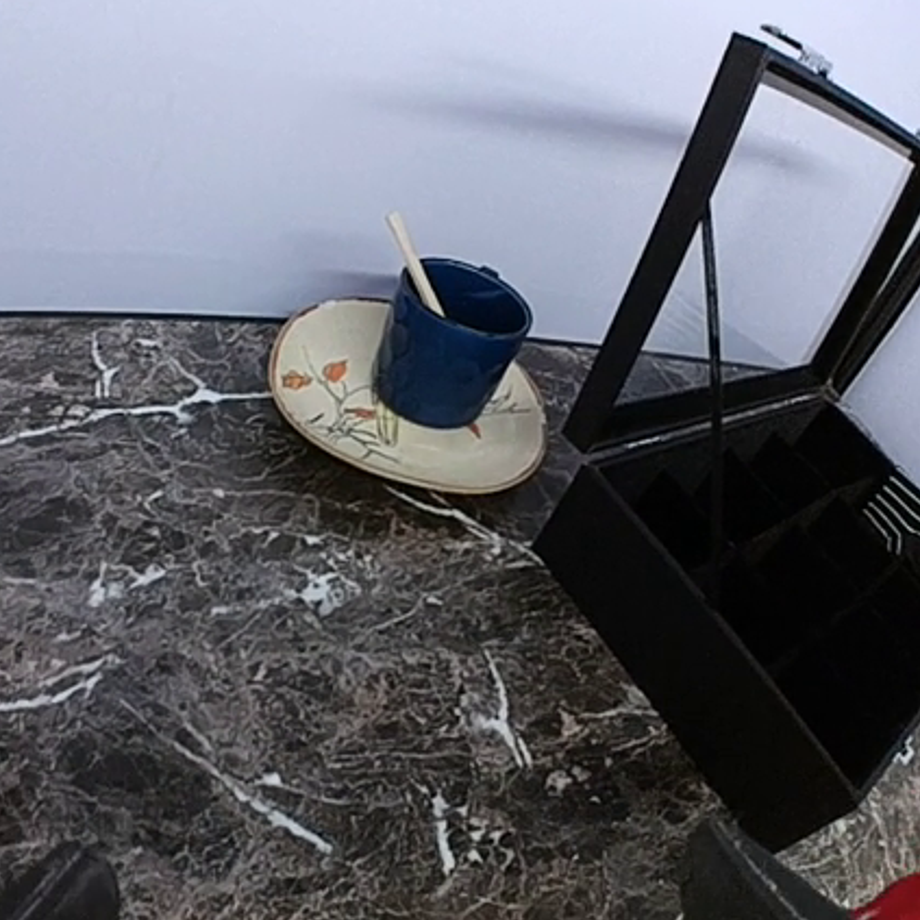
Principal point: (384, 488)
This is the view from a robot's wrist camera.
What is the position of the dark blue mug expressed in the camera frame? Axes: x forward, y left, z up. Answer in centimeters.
(46.1, -3.4, 7.3)

